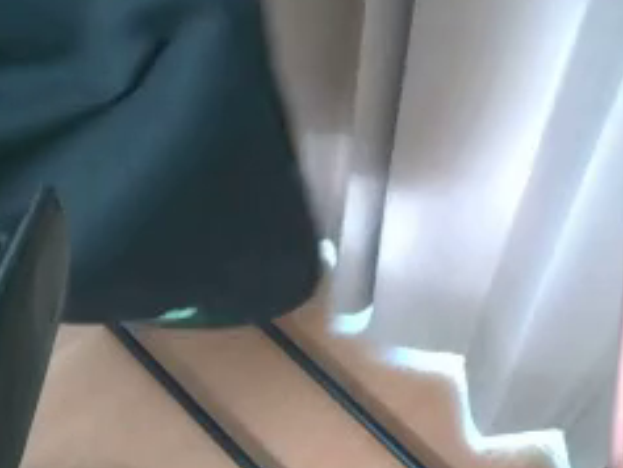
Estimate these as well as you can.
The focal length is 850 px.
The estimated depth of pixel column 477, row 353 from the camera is 3.8 feet.
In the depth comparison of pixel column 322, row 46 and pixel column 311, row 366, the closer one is pixel column 322, row 46.
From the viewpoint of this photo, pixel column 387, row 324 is 4.0 feet away.
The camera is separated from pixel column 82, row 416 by 4.0 feet.
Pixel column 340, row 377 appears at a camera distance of 4.2 feet.
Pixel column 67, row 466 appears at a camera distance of 3.9 feet.
